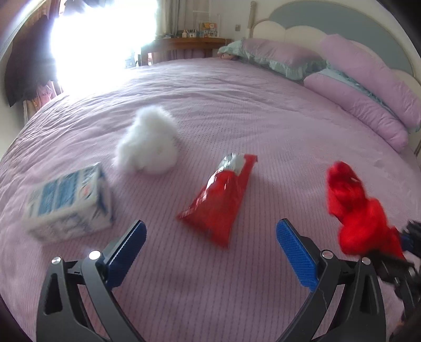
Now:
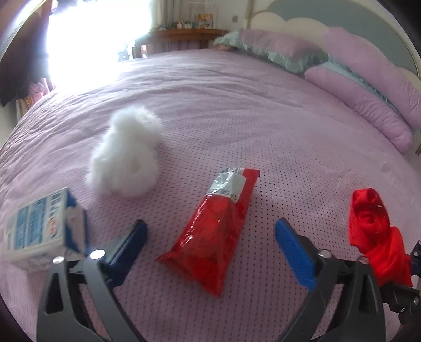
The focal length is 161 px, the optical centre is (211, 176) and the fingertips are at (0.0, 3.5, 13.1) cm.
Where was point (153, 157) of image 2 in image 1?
[173, 144]
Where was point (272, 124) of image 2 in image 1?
[271, 125]
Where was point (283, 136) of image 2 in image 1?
[280, 134]
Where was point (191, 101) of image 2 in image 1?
[199, 105]
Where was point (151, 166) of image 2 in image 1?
[172, 151]
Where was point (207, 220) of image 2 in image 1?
[216, 186]
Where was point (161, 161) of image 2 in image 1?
[178, 149]
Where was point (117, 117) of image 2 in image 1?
[143, 112]
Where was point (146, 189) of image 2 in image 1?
[167, 168]
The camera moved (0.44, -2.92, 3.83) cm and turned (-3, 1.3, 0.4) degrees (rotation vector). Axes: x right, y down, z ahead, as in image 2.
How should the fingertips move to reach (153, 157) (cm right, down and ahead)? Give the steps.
In image 1: (173, 144)
Lens distortion: small
With the camera's turn undone = (173, 144) rotated by (3, -1.3, -0.4) degrees = (168, 135)
Disparity in y = 135 − 157 = -22 px
Pixels from centre = 135 − 176 = -41 px
Depth = (focal length × move down − pixels from centre × move ahead) ÷ disparity = (161 × (-2.92) − (-41) × 3.83) ÷ (-22) = (-470.12 − (-157.03)) ÷ (-22) = -313.09 ÷ (-22) = 14.2 cm
Right of the camera ≈ -5.3 cm
Down from the camera ≈ -1.8 cm
From the fingertips = (right, down, depth) − fingertips = (-5.3, -1.8, 14.2) − (0.0, 3.5, 13.1) = (-5.3, -5.3, 1.1) cm
Between the fingers? no
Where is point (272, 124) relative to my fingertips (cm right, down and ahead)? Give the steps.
In image 1: (271, 125)
Lens distortion: small
With the camera's turn undone = (271, 125) rotated by (3, -1.3, -0.4) degrees = (268, 116)
Disparity in y = 116 − 124 = -8 px, too small to triangulate
Estimated depth ≈ 24.8 cm
Right of the camera ≈ 10.3 cm
Down from the camera ≈ -8.7 cm
From the fingertips = (right, down, depth) − fingertips = (10.3, -8.7, 24.8) − (0.0, 3.5, 13.1) = (10.3, -12.2, 11.7) cm
Between the fingers? no
